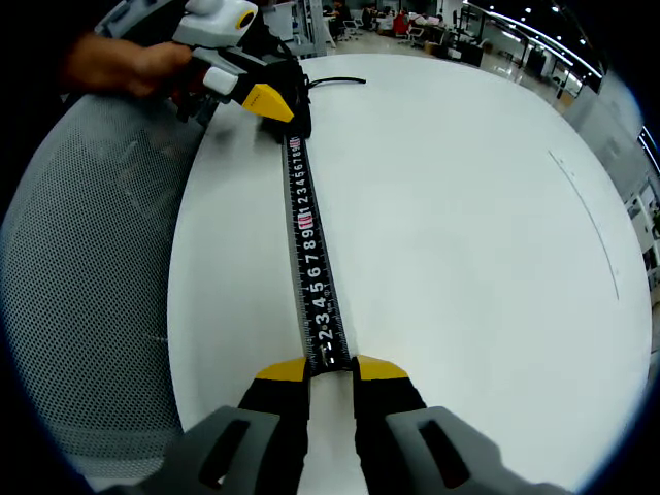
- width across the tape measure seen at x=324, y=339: 1 inch
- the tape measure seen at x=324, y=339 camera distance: 5 inches
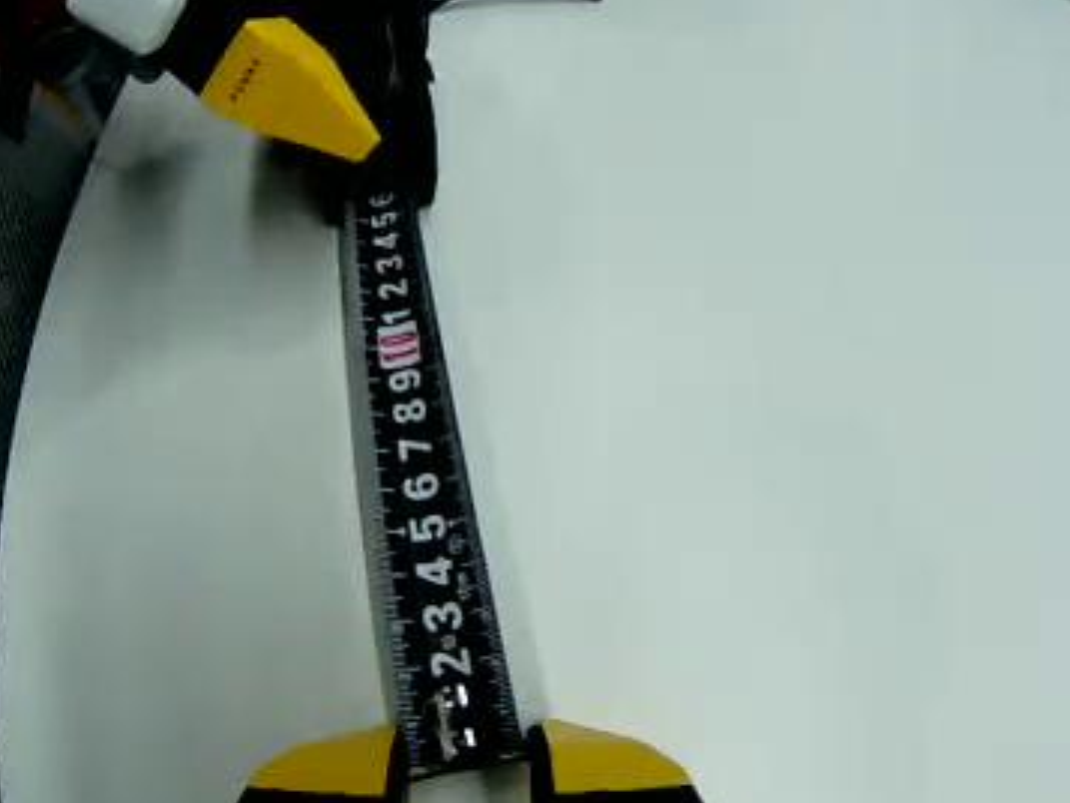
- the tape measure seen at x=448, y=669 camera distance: 5 inches
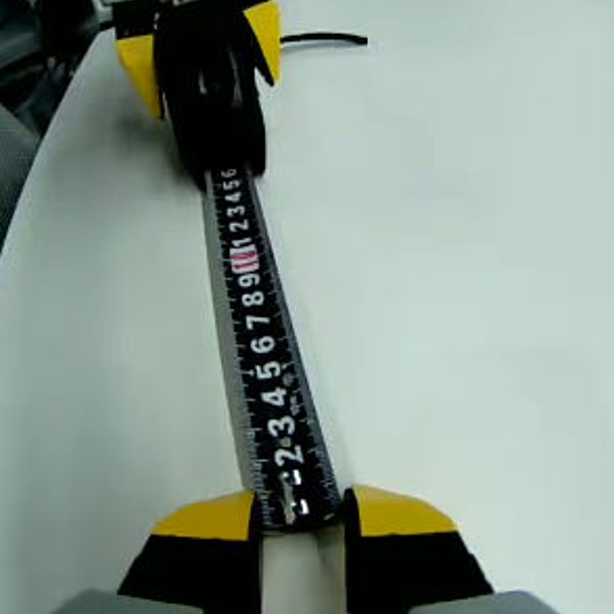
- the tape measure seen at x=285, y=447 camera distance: 5 inches
